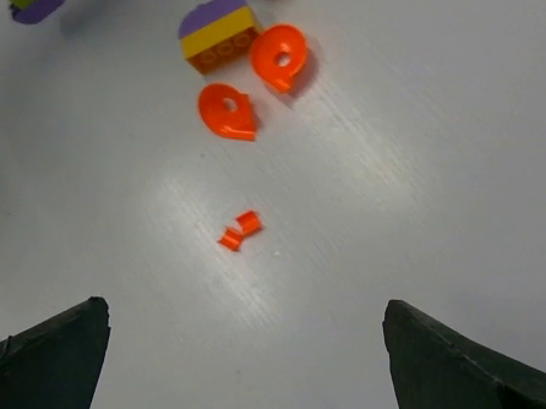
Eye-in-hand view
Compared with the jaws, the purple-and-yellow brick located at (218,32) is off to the left.
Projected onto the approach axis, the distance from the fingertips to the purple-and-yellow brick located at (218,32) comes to 30 cm.
